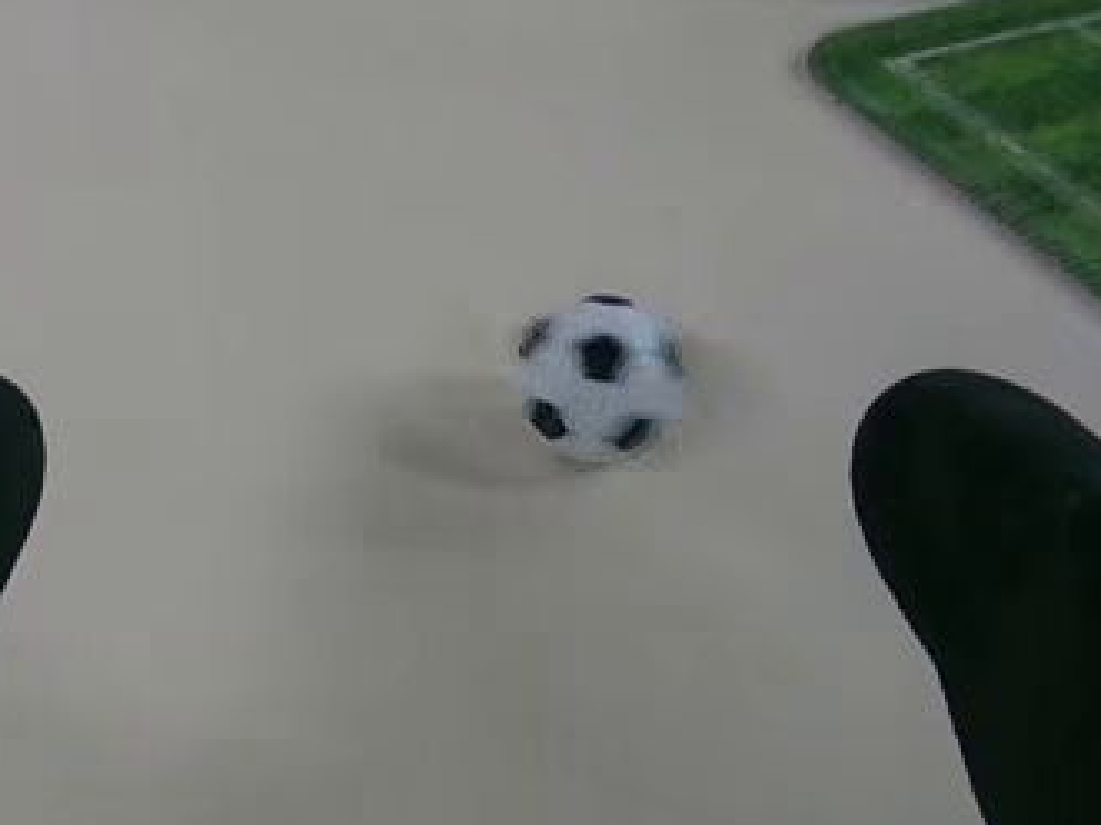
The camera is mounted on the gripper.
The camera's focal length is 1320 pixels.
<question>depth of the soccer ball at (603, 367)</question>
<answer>17.4 cm</answer>
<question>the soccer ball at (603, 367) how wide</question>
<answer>2.1 cm</answer>
